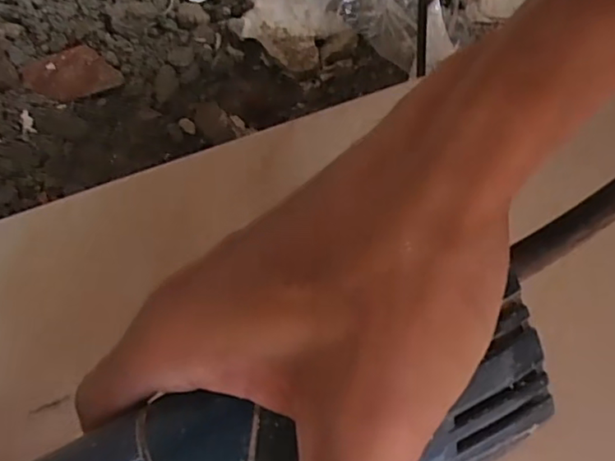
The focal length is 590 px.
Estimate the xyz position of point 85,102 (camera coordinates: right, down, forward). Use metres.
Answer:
(-0.148, -0.085, 0.390)

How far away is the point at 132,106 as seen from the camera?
393 mm

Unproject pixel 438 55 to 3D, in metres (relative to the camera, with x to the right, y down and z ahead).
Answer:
(0.092, -0.122, 0.410)

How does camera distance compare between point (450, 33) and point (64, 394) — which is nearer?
point (64, 394)

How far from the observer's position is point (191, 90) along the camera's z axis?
40.0 cm

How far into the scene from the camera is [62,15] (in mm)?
405

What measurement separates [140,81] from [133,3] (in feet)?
0.189

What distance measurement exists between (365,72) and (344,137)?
126mm

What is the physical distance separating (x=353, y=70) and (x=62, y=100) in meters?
0.196

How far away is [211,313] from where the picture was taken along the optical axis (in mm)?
148

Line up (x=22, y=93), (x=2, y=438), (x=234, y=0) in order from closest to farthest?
(x=2, y=438)
(x=22, y=93)
(x=234, y=0)

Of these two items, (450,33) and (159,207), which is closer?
(159,207)

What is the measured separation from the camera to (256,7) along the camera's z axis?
0.401 m

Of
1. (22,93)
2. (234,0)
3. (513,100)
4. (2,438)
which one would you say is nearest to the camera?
(513,100)

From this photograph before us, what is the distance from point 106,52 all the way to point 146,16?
38 mm

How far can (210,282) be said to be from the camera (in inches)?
5.93

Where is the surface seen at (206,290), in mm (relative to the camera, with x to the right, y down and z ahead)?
(-26, 15, 150)

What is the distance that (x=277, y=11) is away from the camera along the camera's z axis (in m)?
0.397

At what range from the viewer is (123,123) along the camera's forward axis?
391mm

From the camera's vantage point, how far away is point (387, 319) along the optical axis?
0.132 meters

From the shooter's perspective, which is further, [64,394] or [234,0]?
[234,0]

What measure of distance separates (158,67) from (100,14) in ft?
0.197

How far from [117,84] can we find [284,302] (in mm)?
300
